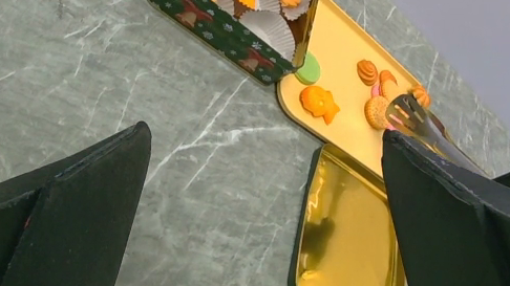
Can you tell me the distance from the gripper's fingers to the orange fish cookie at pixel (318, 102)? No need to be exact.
It measures 352 mm.
